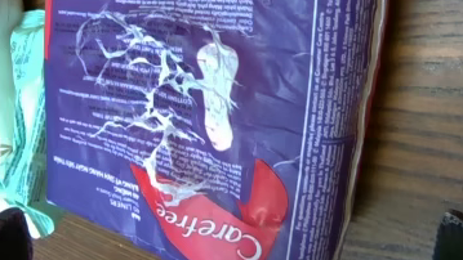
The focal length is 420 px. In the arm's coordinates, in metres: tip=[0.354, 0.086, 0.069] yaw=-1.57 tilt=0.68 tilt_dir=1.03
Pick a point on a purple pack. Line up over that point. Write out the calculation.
Purple pack: pixel (217, 10)
Going straight down, the gripper lands at: (282, 197)
Offset right in the image ≈ -0.021 m
Offset up in the image ≈ 0.052 m
Image right, in the arm's axes = (cos(yaw), sin(yaw)) = (cos(-1.57), sin(-1.57)) = (0.001, -1.000)
Image up, in the arm's axes = (-sin(yaw), cos(yaw)) = (1.000, 0.001)
Move = offset right · image right + offset up · image up = -0.021 · (0.001, -1.000) + 0.052 · (1.000, 0.001) = (0.052, 0.021) m
New position = tip + move = (0.354, 0.086) + (0.052, 0.021) = (0.406, 0.107) m
Distance to move = √(0.052² + 0.021²) = 0.056 m
Lined up to begin with (within 0.02 m)? 0.056 ≥ 0.02, so no
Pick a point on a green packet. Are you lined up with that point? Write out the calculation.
Green packet: pixel (17, 179)
Going straight down, the gripper lands at: (282, 197)
Offset right in the image ≈ -0.174 m
Offset up in the image ≈ -0.034 m, after correcting for the viewing angle (in raw pixels, the point is above the landing spot)
Image right, in the arm's axes = (cos(yaw), sin(yaw)) = (cos(-1.57), sin(-1.57)) = (0.001, -1.000)
Image up, in the arm's axes = (-sin(yaw), cos(yaw)) = (1.000, 0.001)
Move = offset right · image right + offset up · image up = -0.174 · (0.001, -1.000) + (-0.034) · (1.000, 0.001) = (-0.034, 0.174) m
New position = tip + move = (0.354, 0.086) + (-0.034, 0.174) = (0.320, 0.260) m
Distance to move = √((-0.034)² + 0.174²) = 0.177 m
Lined up (within 0.02 m)? 0.177 ≥ 0.02, so no
